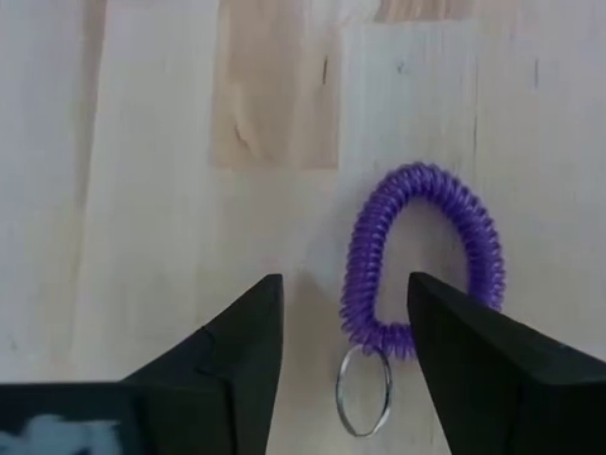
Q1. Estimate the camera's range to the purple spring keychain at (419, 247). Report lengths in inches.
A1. 4.9 in

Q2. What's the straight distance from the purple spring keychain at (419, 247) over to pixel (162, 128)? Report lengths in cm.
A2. 9.6 cm

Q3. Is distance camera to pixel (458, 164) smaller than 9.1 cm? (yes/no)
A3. No

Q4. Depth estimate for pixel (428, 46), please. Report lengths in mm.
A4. 130 mm

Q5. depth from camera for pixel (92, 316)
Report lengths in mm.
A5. 140 mm

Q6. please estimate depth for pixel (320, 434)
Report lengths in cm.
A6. 12.2 cm

